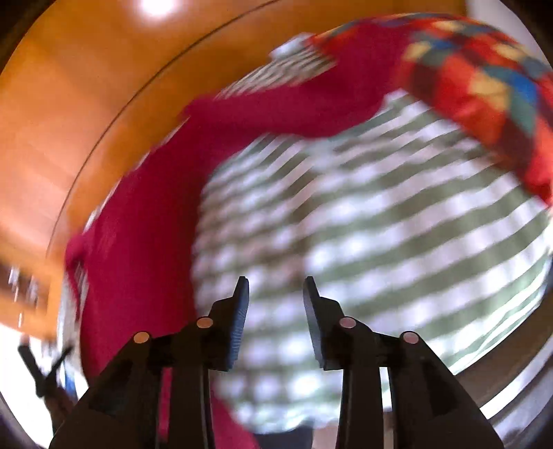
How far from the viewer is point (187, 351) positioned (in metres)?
0.065

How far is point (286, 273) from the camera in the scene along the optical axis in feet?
0.508

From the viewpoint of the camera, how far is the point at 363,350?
64mm

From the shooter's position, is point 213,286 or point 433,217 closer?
point 433,217

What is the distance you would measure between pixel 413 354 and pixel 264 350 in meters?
0.110

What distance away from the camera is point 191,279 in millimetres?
196

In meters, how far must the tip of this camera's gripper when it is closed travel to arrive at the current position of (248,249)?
0.060

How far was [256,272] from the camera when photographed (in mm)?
166

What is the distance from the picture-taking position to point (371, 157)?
0.548 ft

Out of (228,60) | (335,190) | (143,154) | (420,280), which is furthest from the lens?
(143,154)

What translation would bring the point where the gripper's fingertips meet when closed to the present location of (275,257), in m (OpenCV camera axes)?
(-0.001, -0.016, 0.035)

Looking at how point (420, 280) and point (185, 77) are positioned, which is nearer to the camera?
point (420, 280)

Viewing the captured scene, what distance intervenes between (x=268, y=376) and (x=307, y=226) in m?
0.120

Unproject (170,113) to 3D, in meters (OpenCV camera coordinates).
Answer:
(-0.253, -0.281, 0.407)

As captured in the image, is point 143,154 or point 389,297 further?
point 143,154

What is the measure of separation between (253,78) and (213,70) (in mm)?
119

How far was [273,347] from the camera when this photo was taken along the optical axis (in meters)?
0.137

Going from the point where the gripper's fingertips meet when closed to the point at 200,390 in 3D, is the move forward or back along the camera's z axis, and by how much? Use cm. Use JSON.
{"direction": "back", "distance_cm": 8.0}

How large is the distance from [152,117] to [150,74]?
0.115 metres

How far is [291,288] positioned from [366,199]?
0.291 ft

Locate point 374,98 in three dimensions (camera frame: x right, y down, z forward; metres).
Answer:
(0.103, -0.139, 0.175)

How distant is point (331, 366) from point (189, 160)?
0.286m

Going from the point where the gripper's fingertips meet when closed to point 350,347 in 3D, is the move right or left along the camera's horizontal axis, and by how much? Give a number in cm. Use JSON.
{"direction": "right", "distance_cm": 2.7}

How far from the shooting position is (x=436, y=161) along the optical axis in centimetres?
13.5

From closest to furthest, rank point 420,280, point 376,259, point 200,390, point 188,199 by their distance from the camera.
point 200,390
point 420,280
point 376,259
point 188,199

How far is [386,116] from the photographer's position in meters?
0.176

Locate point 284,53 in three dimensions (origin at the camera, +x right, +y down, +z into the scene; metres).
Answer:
(0.018, -0.380, 0.338)
